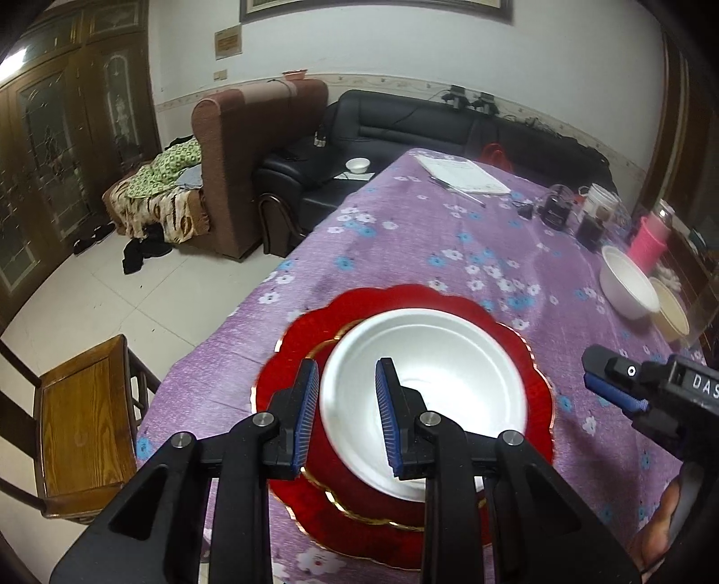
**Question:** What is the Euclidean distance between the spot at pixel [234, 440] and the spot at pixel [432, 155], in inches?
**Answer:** 29.9

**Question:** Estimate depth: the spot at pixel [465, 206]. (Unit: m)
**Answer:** 0.445

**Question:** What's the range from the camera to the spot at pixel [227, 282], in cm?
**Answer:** 138.0

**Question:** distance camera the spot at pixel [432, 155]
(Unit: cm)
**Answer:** 64.7

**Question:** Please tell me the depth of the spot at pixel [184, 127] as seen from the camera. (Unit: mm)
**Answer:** 2120

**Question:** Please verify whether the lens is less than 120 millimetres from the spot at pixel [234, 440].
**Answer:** Yes

